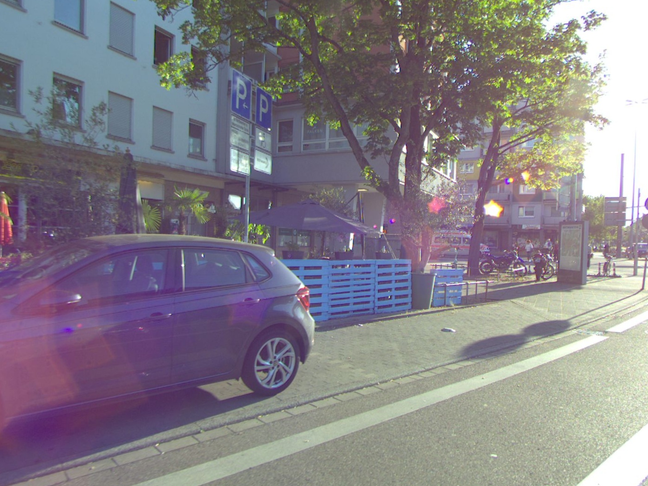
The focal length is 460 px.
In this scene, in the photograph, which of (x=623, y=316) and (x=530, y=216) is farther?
(x=530, y=216)

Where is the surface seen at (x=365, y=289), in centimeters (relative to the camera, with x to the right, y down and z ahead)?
(81, 86, 900)

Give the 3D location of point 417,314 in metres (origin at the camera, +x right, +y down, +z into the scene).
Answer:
(1.79, 1.34, 9.04)

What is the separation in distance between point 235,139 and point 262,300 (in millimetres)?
3209

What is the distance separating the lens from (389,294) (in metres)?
9.13

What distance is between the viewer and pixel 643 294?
14328 millimetres

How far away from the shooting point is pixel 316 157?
23.4 meters

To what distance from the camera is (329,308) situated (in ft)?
26.2

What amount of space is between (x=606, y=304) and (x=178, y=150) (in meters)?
15.4

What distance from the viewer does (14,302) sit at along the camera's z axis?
3059 mm

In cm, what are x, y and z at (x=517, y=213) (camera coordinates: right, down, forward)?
(2412, -353, 5890)

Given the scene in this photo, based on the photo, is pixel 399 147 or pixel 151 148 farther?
pixel 151 148

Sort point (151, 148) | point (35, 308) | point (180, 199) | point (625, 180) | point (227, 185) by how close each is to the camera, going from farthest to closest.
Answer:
point (625, 180) > point (227, 185) > point (151, 148) > point (180, 199) > point (35, 308)

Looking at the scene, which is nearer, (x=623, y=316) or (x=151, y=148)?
(x=623, y=316)

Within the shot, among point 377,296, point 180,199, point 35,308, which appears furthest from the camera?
point 180,199

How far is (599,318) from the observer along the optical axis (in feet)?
33.1

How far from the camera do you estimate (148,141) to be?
17.1 m

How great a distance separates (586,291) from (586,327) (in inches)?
242

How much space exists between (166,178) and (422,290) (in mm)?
11976

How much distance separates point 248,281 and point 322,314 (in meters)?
3.68

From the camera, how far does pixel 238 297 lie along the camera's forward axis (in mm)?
4096

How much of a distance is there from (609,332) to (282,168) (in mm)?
18286

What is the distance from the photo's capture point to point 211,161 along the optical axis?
66.4 feet
